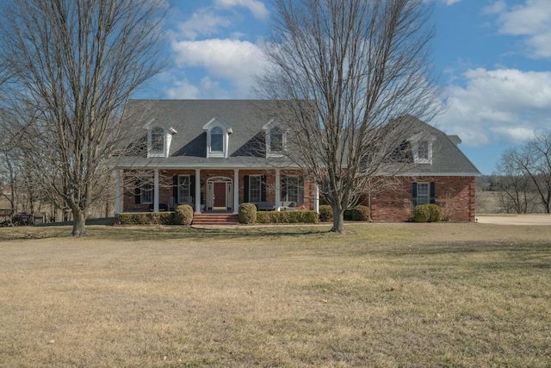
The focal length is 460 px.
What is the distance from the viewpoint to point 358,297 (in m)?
7.15

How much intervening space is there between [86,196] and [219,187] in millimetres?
9770

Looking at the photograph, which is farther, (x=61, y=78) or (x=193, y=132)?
(x=193, y=132)

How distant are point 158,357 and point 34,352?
1.32 m

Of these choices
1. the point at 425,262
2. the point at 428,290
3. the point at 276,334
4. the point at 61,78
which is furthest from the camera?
the point at 61,78

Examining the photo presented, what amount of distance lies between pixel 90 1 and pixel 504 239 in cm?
1853

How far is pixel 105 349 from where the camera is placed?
4832 millimetres

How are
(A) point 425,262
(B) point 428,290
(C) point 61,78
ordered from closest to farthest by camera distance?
1. (B) point 428,290
2. (A) point 425,262
3. (C) point 61,78

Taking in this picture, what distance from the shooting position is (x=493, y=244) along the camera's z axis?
593 inches

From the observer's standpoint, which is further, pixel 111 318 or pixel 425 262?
pixel 425 262

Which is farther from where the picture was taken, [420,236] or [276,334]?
[420,236]

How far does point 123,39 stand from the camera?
19.1 meters

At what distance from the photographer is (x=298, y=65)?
18547 millimetres

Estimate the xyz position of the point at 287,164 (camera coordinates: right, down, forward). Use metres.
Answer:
(0.62, -0.98, 22.66)

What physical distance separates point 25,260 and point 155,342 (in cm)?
883

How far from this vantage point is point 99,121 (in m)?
19.3

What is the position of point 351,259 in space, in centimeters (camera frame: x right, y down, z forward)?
(194, 193, 1164)

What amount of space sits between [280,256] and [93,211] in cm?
3571

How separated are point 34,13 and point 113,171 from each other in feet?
27.9

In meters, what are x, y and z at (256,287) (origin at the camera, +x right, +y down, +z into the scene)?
(-0.33, 1.82, 8.02)

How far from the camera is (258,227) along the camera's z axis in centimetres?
2317

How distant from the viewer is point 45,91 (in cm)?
1809

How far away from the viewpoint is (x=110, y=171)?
2080cm
